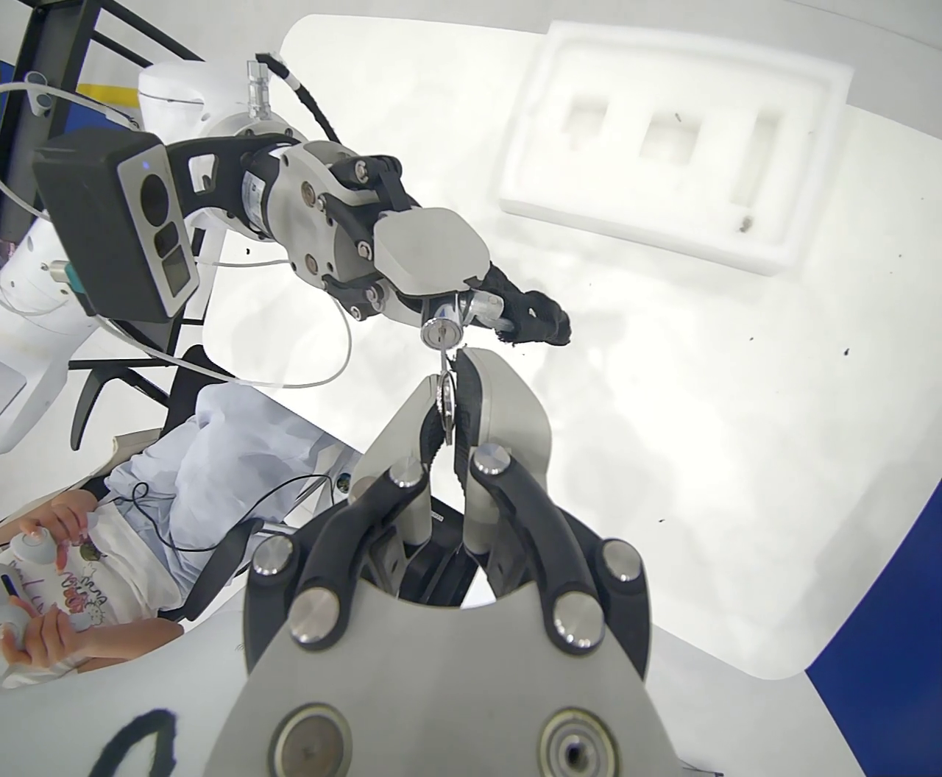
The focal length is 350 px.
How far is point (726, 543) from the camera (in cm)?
37.4
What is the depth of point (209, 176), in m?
0.194
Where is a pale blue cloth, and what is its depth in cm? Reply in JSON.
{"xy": [240, 444], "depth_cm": 58.3}
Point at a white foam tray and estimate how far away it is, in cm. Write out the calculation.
Pixel: (701, 146)
Edge pixels: (647, 243), (697, 35)
Apparent span = sqrt((697 - 647)^2 + (243 - 35)^2) = 214 px
Physical span: about 21.2 cm
Depth = focal length * physical span / apparent span = 350 * 21.2 / 214 = 34.7 cm
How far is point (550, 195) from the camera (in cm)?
38.2
